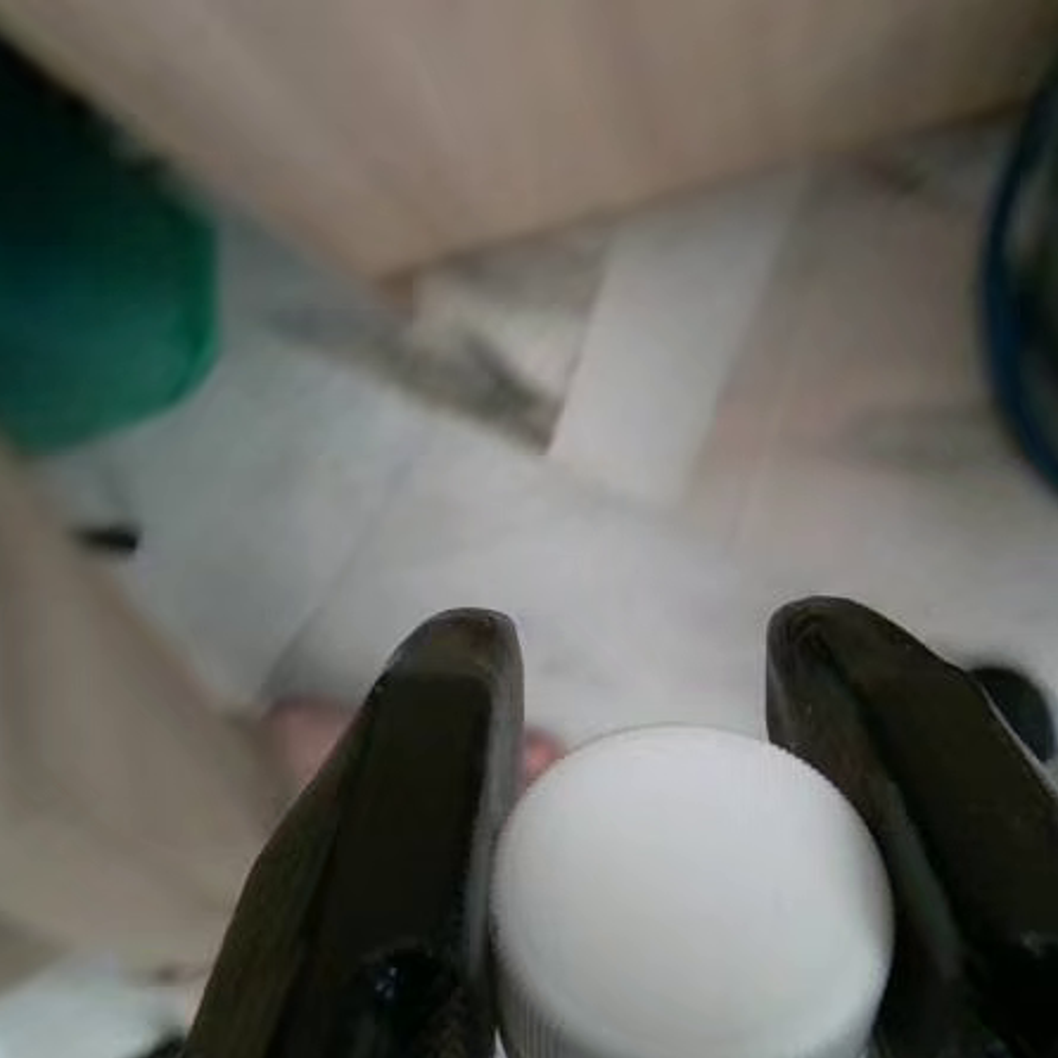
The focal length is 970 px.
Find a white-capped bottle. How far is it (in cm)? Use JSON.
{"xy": [691, 914], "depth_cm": 6.3}
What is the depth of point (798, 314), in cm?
67.0
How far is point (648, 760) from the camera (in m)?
0.073
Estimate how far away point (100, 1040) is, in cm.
81.8
